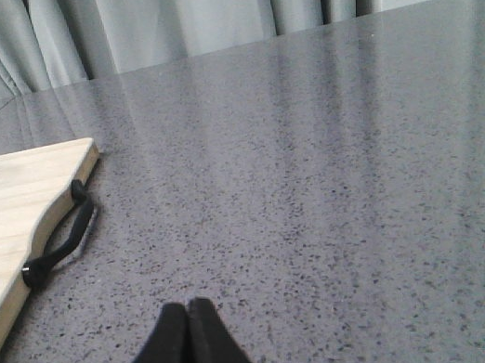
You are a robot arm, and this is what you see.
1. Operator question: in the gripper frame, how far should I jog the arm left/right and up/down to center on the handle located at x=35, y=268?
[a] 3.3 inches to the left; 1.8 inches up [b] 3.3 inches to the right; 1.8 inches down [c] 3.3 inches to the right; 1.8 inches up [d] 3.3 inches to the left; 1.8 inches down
[d] 3.3 inches to the left; 1.8 inches down
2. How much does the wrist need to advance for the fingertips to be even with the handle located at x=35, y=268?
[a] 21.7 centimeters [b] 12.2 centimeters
[b] 12.2 centimeters
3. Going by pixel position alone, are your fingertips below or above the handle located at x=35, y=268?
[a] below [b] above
[a] below
